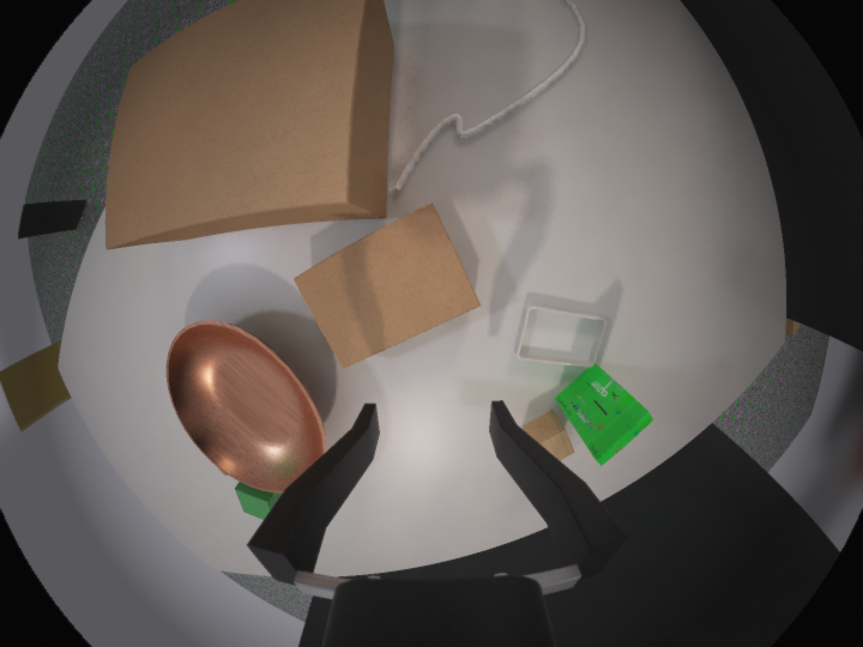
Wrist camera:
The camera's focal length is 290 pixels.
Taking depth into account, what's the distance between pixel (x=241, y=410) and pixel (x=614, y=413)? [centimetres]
31
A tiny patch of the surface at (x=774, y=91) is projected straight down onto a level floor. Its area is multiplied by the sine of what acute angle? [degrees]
0
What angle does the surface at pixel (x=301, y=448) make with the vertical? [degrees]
52
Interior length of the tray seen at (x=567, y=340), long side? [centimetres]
6
